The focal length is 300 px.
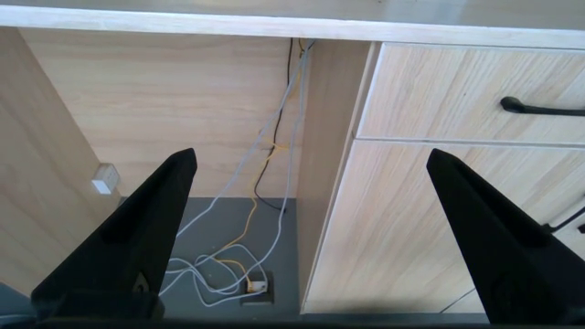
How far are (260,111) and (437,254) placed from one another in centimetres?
61.4

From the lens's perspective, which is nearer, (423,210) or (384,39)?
(384,39)

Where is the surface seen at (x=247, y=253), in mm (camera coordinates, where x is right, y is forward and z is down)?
(-165, 1118, 289)

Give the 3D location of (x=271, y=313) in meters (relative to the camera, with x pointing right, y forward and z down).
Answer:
(-0.067, 1.018, 0.465)

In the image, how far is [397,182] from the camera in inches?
19.14

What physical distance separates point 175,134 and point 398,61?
2.808 ft

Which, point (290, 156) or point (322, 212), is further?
point (290, 156)

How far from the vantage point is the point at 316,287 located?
2.527 ft

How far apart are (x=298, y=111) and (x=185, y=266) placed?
0.679m

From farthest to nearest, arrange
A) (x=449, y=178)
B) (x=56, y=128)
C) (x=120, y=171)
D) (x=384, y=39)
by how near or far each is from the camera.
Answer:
(x=120, y=171) → (x=56, y=128) → (x=384, y=39) → (x=449, y=178)

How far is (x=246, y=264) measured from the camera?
1098mm

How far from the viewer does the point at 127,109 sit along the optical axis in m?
0.927

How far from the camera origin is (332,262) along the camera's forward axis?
676 mm

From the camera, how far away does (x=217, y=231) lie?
3.818 feet

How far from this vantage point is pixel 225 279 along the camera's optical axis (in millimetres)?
1068

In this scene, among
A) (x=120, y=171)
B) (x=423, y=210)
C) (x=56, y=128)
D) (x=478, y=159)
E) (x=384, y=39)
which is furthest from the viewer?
(x=120, y=171)

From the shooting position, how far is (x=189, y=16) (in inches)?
10.97

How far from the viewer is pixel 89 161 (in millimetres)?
1026

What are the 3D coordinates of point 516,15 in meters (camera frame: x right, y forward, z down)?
(0.226, 0.299, -0.162)

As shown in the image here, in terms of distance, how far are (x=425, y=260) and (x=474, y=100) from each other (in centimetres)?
44.4

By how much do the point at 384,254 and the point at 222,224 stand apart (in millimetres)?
703

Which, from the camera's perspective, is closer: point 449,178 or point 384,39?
point 449,178

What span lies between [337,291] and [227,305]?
1.395 ft
